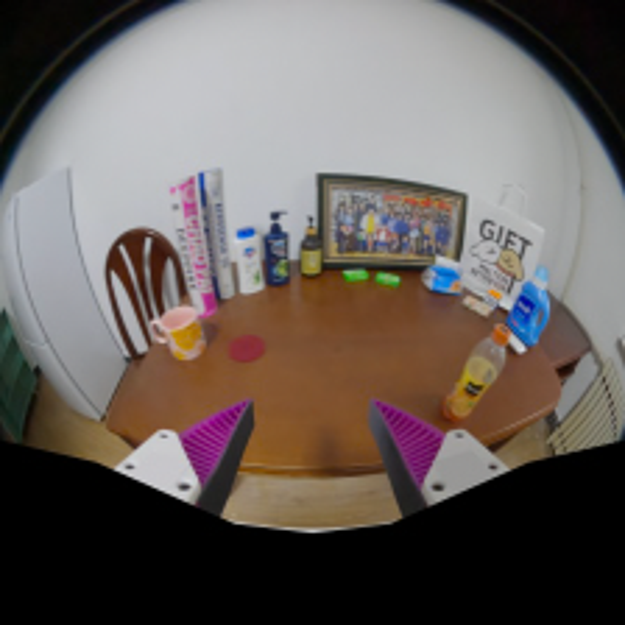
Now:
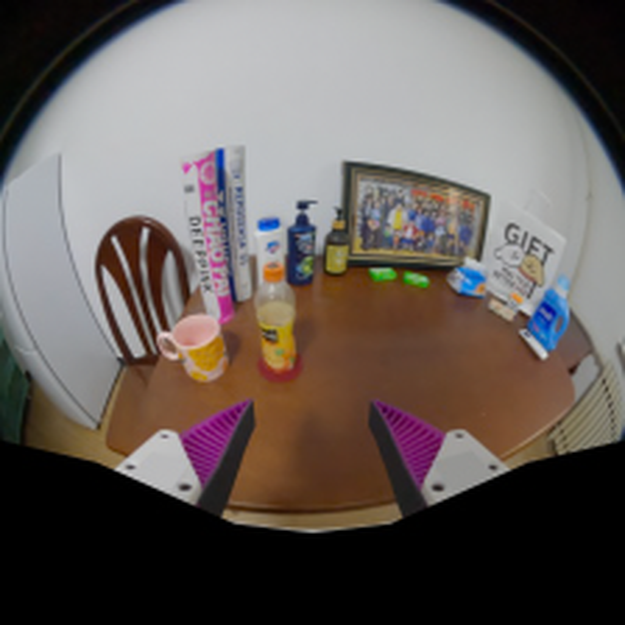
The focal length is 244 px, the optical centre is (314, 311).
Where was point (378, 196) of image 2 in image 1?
[350, 203]
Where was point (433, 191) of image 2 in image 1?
[406, 194]
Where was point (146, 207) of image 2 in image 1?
[149, 220]
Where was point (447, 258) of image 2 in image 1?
[424, 258]
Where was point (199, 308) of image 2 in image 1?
[190, 305]
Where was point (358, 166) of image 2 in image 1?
[331, 177]
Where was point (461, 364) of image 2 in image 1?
[418, 354]
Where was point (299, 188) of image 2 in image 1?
[276, 200]
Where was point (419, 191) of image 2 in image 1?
[392, 195]
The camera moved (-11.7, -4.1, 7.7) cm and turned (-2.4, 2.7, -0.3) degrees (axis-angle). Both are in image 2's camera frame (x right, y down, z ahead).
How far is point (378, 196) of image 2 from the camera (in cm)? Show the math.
Same point in image 1: (350, 203)
Lens distortion: too large to triangulate
Estimated depth ≈ 71.8 cm
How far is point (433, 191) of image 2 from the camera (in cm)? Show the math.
Same point in image 1: (406, 194)
Lens distortion: too large to triangulate
Estimated depth ≈ 71.0 cm
